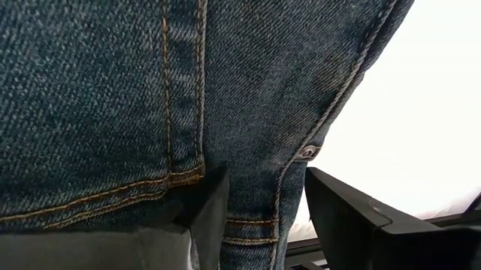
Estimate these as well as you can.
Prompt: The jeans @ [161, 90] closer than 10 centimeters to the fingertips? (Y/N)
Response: Y.

